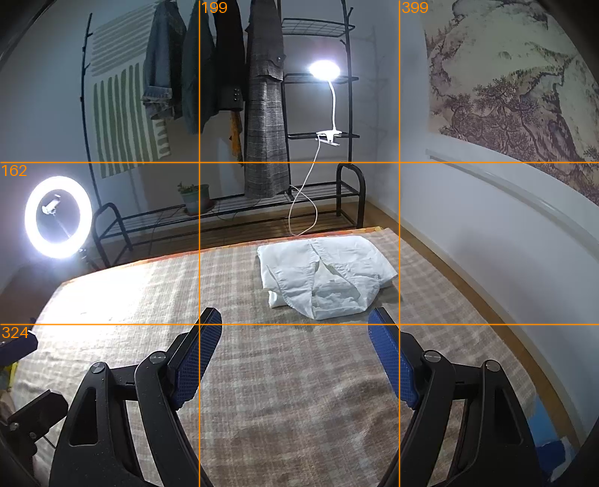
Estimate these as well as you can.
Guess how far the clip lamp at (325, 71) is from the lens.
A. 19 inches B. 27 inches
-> B
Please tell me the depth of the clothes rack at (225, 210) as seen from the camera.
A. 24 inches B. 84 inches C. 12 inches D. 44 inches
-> D
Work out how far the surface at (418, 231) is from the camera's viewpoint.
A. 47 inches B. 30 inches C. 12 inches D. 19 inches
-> A
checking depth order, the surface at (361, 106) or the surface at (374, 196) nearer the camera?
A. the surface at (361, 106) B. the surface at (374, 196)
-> A
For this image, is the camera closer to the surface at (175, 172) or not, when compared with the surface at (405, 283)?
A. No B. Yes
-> A
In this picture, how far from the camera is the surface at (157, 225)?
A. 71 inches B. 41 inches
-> B
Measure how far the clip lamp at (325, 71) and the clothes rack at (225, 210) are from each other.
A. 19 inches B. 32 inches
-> B
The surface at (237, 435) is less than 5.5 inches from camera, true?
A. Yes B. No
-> B
